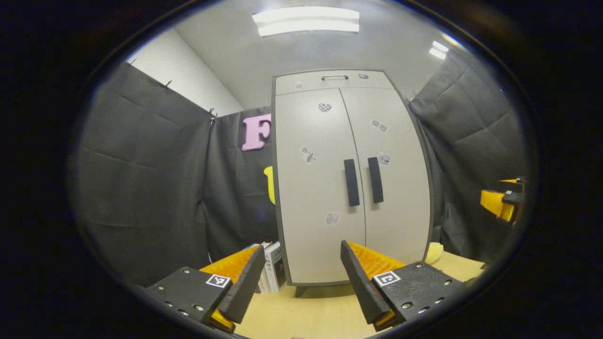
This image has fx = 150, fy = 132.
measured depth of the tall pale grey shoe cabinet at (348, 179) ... 407 mm.
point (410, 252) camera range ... 350 mm.
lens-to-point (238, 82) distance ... 2254 mm.
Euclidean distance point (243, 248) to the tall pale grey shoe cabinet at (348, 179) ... 979 mm.
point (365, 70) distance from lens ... 520 mm.
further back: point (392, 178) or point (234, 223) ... Point (234, 223).
